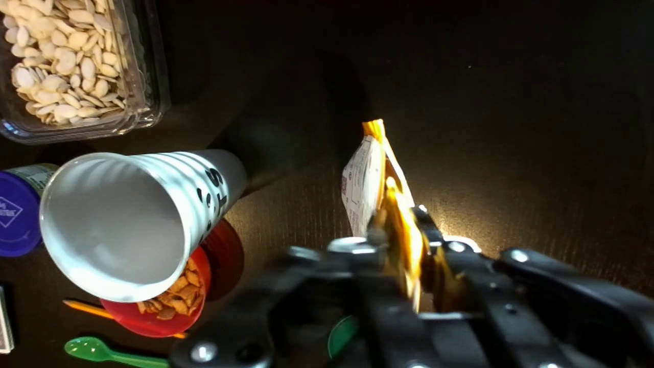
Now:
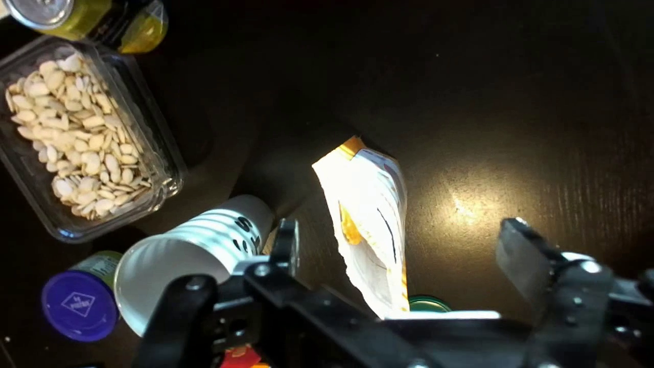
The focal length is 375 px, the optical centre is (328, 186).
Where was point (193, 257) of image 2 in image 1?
[149, 192]
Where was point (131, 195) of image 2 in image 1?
[99, 111]
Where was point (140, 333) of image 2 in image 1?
[56, 259]
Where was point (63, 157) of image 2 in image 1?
[34, 45]
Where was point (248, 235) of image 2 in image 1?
[215, 190]
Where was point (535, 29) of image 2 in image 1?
[576, 72]
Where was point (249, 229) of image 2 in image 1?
[219, 184]
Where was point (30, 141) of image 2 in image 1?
[3, 15]
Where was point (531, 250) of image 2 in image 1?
on the gripper
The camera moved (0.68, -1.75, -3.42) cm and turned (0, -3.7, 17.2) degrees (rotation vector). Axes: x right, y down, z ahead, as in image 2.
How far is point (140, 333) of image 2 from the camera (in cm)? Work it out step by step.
In image 1: (56, 259)
Lens distortion: small
Without the rotation = (56, 259) rotated by (0, 3.7, -17.2) degrees = (123, 327)
Parallax in x = 123 - 140 = -17 px
Pixels from centre = 123 - 328 = -205 px
Depth = (focal length * move right - pixels from centre * move ahead) / parallax = (375 * 0.68 - (-205) * (-3.42)) / (-17) = (255 - 701.1) / (-17) = -446.1 / (-17) = 26.2 cm
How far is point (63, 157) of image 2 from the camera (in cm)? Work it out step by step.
In image 1: (34, 45)
Lens distortion: small
Without the rotation = (34, 45) rotated by (0, 3.7, -17.2) degrees = (44, 137)
Parallax in y = 137 - 157 = -20 px
Pixels from centre = 137 - 186 = -49 px
Depth = (focal length * move down - pixels from centre * move ahead) / parallax = (375 * (-1.75) - (-49) * (-3.42)) / (-20) = (-656.25 - 167.58) / (-20) = -823.83 / (-20) = 41.2 cm
